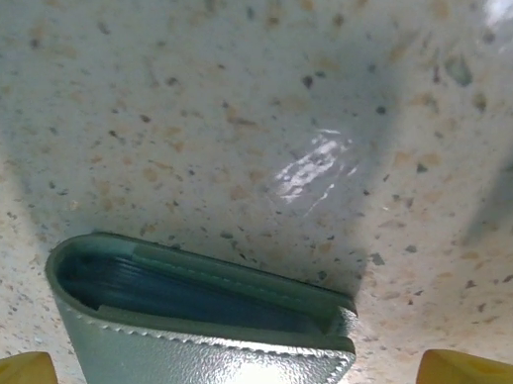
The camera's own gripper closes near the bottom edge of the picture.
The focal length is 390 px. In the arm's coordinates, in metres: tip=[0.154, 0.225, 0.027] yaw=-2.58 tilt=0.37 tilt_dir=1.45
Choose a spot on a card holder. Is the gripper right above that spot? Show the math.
Card holder: at (210, 372)
Spot straight below the gripper: (235, 371)
Offset right in the image: about -0.007 m
Offset up in the image: about -0.002 m
Image right, in the arm's axes = (cos(yaw), sin(yaw)) = (cos(-2.58), sin(-2.58)) = (-0.846, -0.533)
Image up, in the arm's axes = (-sin(yaw), cos(yaw)) = (0.533, -0.846)
Move = offset right * image right + offset up * image up = -0.007 * (-0.846, -0.533) + (-0.002) * (0.533, -0.846) = (0.005, 0.005) m
Goal = tip + move = (0.154, 0.225) + (0.005, 0.005) = (0.159, 0.230) m
Length of the move = sqrt(0.005^2 + 0.005^2) = 0.007 m
Lined up (within 0.02 m)? 0.007 < 0.02, so yes
